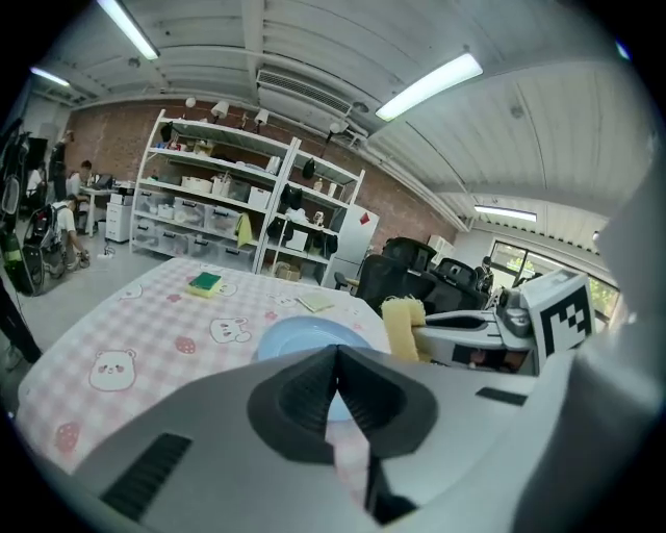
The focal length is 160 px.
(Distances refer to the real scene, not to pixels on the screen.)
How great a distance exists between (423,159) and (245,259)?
329.7cm

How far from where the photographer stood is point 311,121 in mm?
1856

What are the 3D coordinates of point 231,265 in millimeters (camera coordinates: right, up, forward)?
(-1269, 16, 1792)

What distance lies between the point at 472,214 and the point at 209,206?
5337 mm

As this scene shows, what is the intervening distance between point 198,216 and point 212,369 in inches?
79.88

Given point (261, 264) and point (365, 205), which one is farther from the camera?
point (365, 205)

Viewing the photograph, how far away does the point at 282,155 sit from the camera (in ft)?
5.983

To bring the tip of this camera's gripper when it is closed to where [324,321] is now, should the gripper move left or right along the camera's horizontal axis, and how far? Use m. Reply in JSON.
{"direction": "left", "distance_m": 0.027}

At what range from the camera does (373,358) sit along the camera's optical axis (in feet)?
0.264

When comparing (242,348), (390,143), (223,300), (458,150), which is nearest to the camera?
(242,348)

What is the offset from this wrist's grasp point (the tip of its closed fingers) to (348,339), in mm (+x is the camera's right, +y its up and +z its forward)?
(32, -127, 257)

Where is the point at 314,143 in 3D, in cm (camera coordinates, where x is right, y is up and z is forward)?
(-27.7, 201.8, 215.2)

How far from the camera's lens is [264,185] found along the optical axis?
2.042m

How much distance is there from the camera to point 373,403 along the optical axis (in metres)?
0.069

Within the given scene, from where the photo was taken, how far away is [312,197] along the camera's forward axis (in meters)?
2.185

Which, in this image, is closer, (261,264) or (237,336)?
(237,336)

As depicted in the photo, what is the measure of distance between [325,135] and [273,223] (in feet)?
5.592

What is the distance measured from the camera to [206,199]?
164.1 centimetres

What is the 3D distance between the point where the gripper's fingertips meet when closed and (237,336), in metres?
0.262

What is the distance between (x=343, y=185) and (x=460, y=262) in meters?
2.195

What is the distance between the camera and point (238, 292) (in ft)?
1.357

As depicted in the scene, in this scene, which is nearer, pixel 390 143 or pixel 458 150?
pixel 458 150

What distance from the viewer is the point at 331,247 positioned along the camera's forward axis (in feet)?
7.056

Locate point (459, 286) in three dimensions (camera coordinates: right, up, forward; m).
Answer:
(0.838, -0.129, 0.863)

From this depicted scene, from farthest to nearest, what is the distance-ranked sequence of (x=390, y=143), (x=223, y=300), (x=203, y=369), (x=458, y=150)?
(x=390, y=143) → (x=458, y=150) → (x=223, y=300) → (x=203, y=369)

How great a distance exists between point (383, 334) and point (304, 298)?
285mm

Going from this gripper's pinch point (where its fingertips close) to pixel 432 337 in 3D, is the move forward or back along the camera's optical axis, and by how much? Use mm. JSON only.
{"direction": "forward", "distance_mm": 22}
